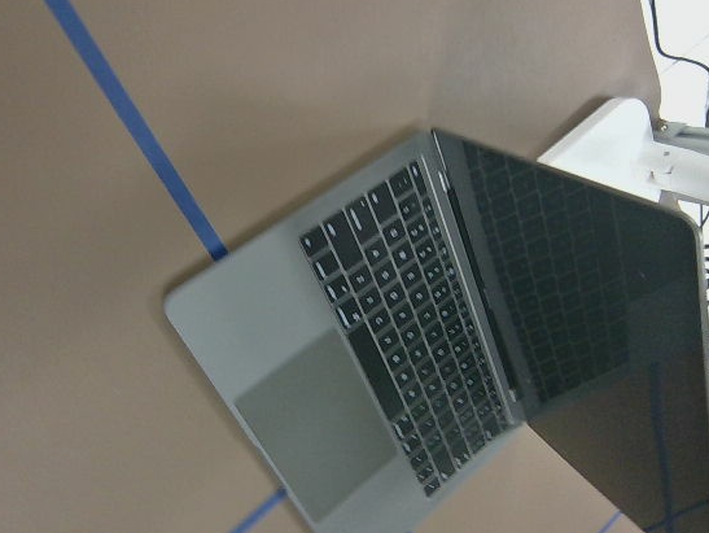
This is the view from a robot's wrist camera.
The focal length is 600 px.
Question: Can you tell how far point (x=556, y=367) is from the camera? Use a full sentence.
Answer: Relative to the camera, point (x=556, y=367) sits at a depth of 17.0 in.

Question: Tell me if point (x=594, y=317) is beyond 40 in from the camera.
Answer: no

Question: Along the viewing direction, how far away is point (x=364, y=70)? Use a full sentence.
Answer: Point (x=364, y=70) sits 15.0 in from the camera.

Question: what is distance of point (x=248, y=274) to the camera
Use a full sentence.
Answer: The camera's distance to point (x=248, y=274) comes out to 14.8 in.

